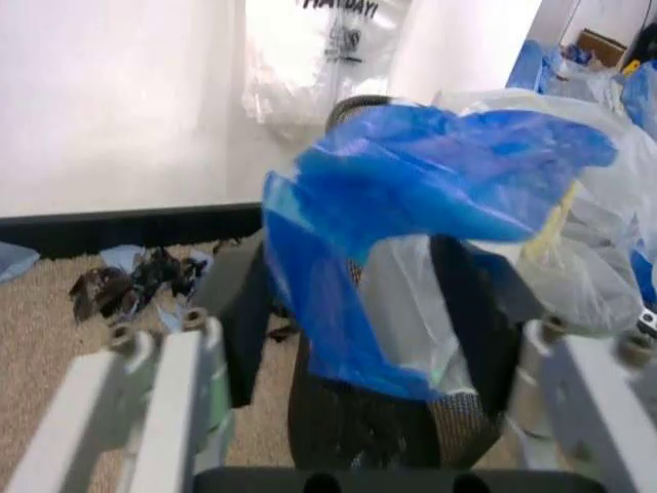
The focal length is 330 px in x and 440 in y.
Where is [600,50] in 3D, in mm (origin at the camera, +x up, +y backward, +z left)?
(1731, -3869, -3163)

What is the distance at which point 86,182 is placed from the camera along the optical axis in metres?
0.40

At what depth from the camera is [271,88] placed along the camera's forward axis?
36.1 centimetres

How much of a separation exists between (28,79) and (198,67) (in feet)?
0.55

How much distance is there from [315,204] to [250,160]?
41.4cm

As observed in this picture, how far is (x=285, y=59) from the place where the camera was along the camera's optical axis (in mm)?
351

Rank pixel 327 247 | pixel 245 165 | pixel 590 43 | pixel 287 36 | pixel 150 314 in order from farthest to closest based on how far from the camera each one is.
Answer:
1. pixel 590 43
2. pixel 245 165
3. pixel 150 314
4. pixel 287 36
5. pixel 327 247

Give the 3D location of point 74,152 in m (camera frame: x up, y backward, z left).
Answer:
(0.084, -0.383, 0.297)

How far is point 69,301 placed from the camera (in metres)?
0.39

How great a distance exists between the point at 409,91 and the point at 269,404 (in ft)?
1.51

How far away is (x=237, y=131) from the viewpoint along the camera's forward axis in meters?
0.47

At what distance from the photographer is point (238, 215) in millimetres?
526

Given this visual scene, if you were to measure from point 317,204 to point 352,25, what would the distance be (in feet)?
1.33

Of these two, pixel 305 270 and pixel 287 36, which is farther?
pixel 287 36

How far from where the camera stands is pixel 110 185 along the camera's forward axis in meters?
0.42

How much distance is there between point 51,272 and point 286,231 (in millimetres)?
439

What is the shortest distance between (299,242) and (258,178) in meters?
0.42

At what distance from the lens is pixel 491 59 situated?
0.67 meters

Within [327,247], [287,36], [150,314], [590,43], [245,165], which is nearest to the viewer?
[327,247]

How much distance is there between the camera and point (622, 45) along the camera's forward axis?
3.98m

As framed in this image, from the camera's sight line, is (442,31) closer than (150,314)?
No

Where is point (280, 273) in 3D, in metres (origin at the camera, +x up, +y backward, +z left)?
(-0.007, -0.120, 0.017)

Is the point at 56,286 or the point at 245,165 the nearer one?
the point at 56,286
